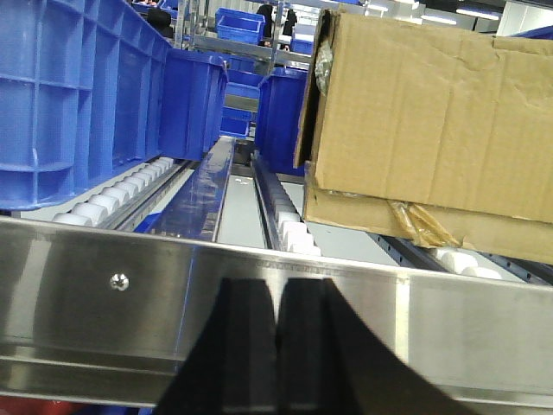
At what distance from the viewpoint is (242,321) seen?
8.9 centimetres

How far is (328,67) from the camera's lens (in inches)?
15.69

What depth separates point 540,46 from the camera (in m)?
0.386

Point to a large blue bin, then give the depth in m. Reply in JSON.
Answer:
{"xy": [79, 96], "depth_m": 0.319}

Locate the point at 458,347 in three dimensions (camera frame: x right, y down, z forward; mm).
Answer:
(107, 92, 251)

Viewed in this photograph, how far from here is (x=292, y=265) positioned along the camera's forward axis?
0.783 ft

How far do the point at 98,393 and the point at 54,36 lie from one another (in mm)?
224

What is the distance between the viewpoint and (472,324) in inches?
9.90

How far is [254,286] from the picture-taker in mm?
102

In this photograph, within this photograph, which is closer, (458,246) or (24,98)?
(24,98)

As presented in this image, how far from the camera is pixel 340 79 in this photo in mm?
395

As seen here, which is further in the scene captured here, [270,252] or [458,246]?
[458,246]

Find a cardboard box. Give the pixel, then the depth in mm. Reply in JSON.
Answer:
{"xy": [423, 121], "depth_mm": 400}

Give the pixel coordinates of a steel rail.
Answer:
(276, 312)

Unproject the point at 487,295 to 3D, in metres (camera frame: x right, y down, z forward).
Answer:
(0.125, 0.062, 0.252)

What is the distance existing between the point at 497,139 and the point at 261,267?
28.4 cm

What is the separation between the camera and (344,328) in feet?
0.287

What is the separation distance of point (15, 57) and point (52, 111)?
41 millimetres

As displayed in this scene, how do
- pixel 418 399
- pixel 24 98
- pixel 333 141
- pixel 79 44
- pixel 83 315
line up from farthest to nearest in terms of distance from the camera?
1. pixel 333 141
2. pixel 79 44
3. pixel 24 98
4. pixel 83 315
5. pixel 418 399

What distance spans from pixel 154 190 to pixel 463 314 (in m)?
0.401
